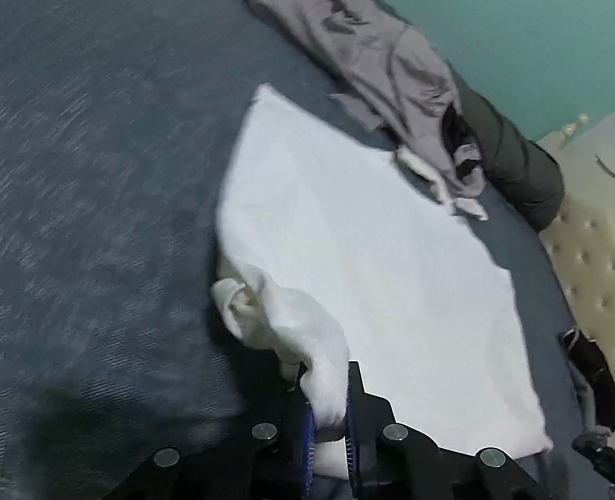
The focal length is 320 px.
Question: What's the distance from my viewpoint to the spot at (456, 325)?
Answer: about 28.4 cm

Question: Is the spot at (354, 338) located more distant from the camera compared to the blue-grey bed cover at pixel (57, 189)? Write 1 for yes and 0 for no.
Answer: 1

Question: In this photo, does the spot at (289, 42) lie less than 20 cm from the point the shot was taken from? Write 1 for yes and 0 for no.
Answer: 0

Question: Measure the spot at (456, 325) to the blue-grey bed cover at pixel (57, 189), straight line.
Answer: about 33.1 cm

